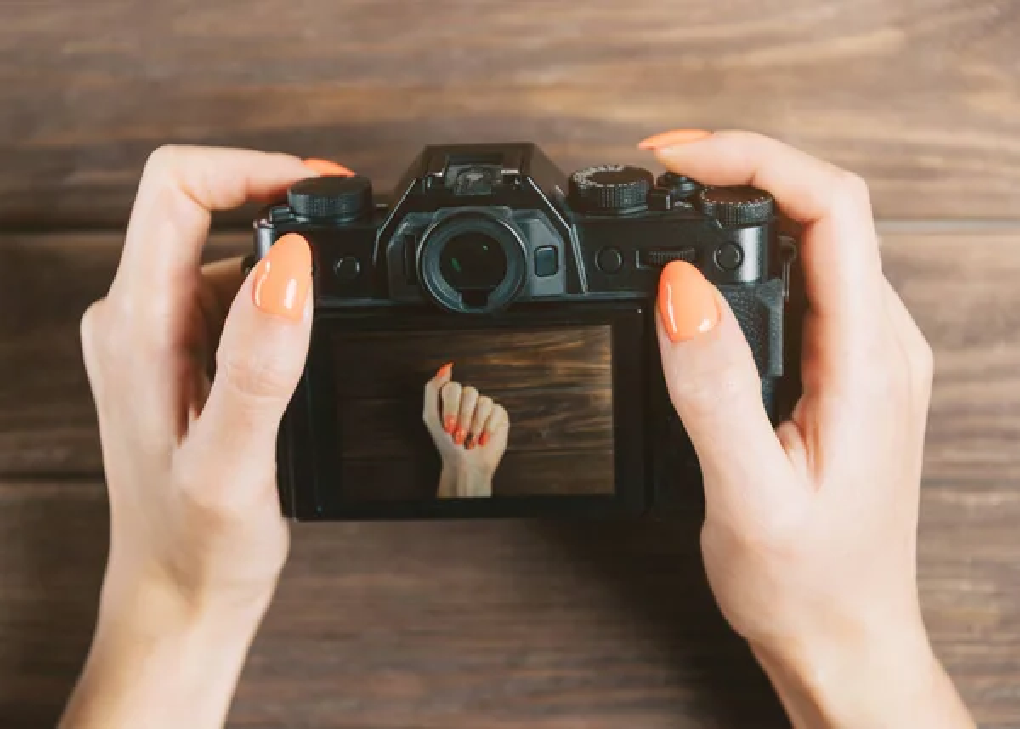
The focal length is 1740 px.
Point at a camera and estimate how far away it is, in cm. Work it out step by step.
Location: (512, 337)
Edges: (298, 388), (793, 271)
Size in pixels = sqrt((793 - 298)^2 + (388 - 271)^2) = 509 px
True size ≈ 11.1 cm
Depth = focal length * true size / size in pixels = 1740 * 11.1 / 509 = 37.9 cm
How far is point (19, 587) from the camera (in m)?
0.464
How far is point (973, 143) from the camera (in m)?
0.425
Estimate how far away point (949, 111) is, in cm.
42.4
